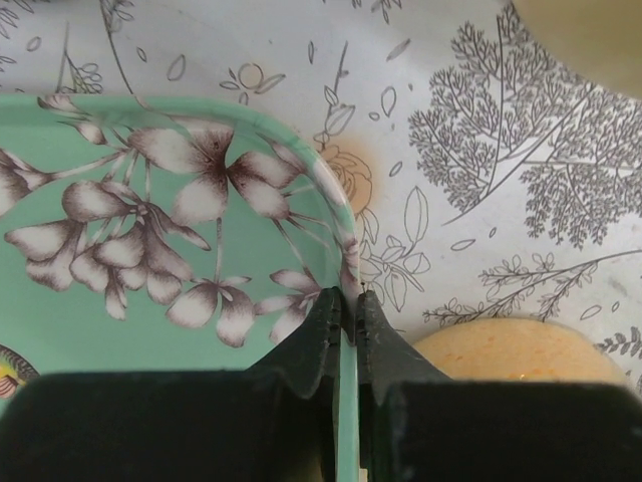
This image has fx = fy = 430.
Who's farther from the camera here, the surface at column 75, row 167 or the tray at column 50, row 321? The tray at column 50, row 321, I'd say.
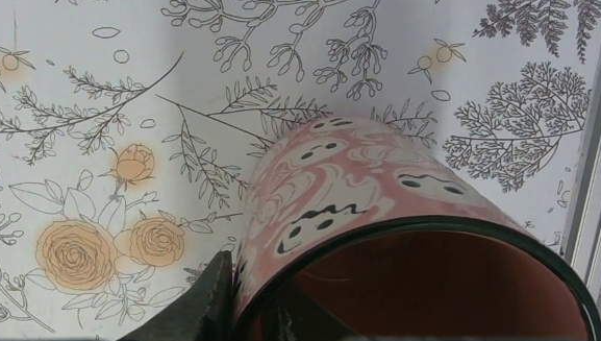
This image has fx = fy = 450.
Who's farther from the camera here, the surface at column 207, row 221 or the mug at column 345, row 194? The surface at column 207, row 221, I'd say.
